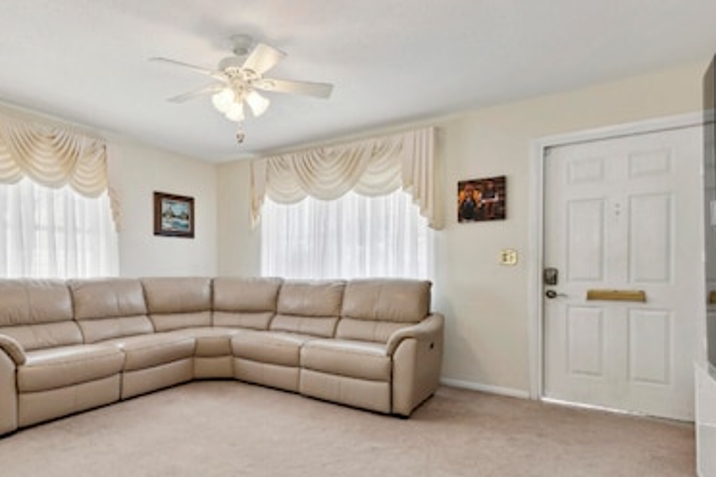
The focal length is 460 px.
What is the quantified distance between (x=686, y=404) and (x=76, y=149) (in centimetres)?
524

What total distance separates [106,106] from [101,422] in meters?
2.57

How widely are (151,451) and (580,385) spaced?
3.25 metres

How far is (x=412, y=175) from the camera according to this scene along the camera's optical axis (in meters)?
4.46

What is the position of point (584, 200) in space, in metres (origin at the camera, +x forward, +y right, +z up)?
(4.02, 1.65, 0.26)

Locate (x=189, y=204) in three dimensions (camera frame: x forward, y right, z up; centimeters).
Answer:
(529, -210, 41)

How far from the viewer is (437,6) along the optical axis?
261cm

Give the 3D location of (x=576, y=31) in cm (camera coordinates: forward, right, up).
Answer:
(306, 118, 117)

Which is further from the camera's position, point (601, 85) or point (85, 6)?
point (601, 85)

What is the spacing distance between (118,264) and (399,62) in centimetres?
330

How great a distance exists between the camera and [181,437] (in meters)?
2.67

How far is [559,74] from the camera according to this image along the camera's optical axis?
3692 millimetres

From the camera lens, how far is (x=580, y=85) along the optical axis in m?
3.96

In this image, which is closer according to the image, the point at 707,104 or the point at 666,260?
the point at 707,104

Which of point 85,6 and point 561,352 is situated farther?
point 561,352

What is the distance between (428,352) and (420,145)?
190 centimetres

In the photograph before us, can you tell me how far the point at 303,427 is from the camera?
302 cm

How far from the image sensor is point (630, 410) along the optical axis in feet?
12.4

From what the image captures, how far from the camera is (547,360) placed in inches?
160

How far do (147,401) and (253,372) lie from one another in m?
0.99

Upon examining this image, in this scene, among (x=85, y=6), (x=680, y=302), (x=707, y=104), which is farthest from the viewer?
(x=680, y=302)

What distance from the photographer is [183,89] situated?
340 centimetres

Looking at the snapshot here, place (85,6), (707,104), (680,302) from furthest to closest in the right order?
1. (680,302)
2. (707,104)
3. (85,6)
